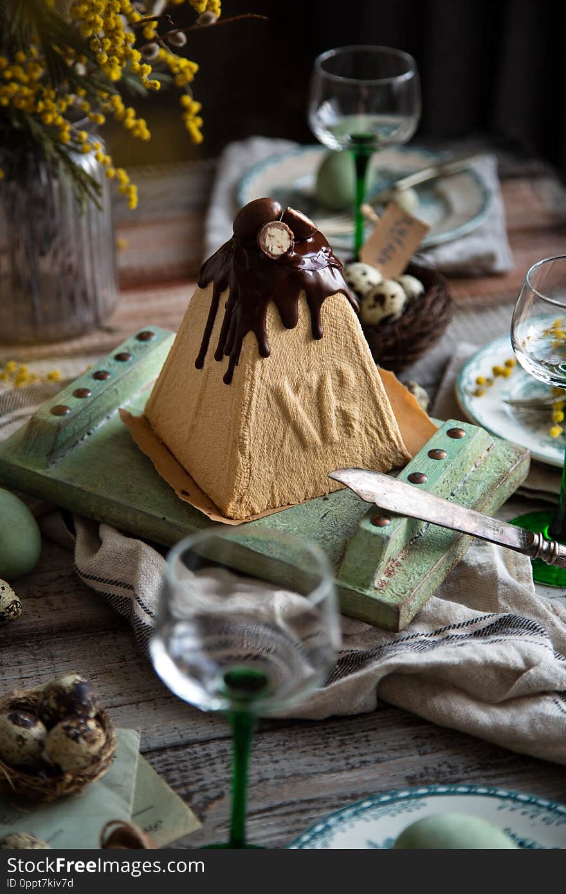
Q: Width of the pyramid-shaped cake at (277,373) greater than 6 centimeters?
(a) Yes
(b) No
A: a
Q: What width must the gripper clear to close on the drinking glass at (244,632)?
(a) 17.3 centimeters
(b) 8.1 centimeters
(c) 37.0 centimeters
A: b
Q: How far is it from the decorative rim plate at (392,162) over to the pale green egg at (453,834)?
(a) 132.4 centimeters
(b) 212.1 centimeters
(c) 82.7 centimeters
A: c
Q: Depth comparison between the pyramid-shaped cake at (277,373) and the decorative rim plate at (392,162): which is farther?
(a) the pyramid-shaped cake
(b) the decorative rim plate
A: b
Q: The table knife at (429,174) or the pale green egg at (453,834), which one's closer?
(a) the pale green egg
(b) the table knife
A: a
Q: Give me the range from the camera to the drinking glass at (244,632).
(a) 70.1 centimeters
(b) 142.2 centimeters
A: a
